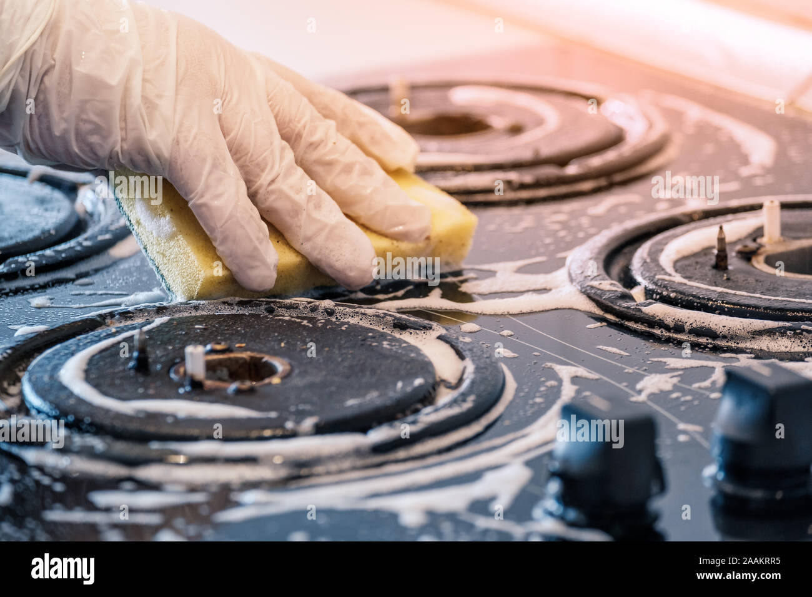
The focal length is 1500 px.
What depth does the camera see the burner cap at 524,137 at?
A) 7.9 cm B) 34.9 cm C) 73.2 cm D) 16.7 cm
C)
what is distance between the burner cap at 524,137 and the burner center hole at 238,370
A) 29.1 cm B) 19.3 cm
A)
I need to know which of the yellow sponge at 293,270 and the black control knob at 605,470 is farther from the camera.
A) the yellow sponge B) the black control knob
A)
Estimate how far from the lens the burner center hole at 238,370 is.
A) 48.4 cm B) 100.1 cm C) 207.3 cm
A)
I want to know how far the spot at pixel 32,304 is from the camera.
A) 88.8 cm B) 55.0 cm C) 143.5 cm D) 231.8 cm
B)
Quick one: depth of the spot at pixel 425,429?
A) 29.8 cm B) 44.7 cm C) 19.9 cm
B)
What's the distance to the spot at pixel 333,404 from the camera position?
A) 151.1 cm B) 45.4 cm C) 82.8 cm
B)
